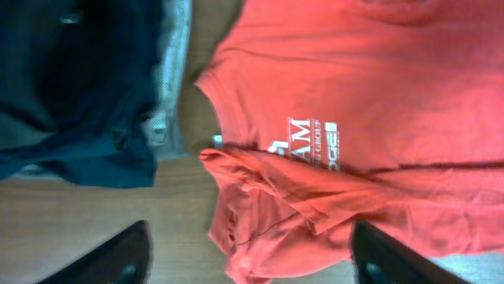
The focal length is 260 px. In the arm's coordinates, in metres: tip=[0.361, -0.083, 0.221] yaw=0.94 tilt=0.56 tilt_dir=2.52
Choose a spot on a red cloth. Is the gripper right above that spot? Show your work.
Red cloth: at (352, 85)
Spot straight below the gripper: (252, 189)
Error right in the image ≈ 0.129 m
Error up in the image ≈ 0.135 m
Image right, in the arm's axes = (cos(yaw), sin(yaw)) = (cos(0.94), sin(0.94)) = (0.590, 0.808)
Image up, in the arm's axes = (-sin(yaw), cos(yaw)) = (-0.808, 0.590)
Move = error right × image right + error up × image up = 0.129 × (0.590, 0.808) + 0.135 × (-0.808, 0.590) = (-0.033, 0.184) m
New position = tip + move = (0.361, -0.083) + (-0.033, 0.184) = (0.328, 0.101) m
Distance to move = √((-0.033)² + 0.184²) = 0.187 m
Lined up (within 0.02 m)? 0.187 ≥ 0.02, so no
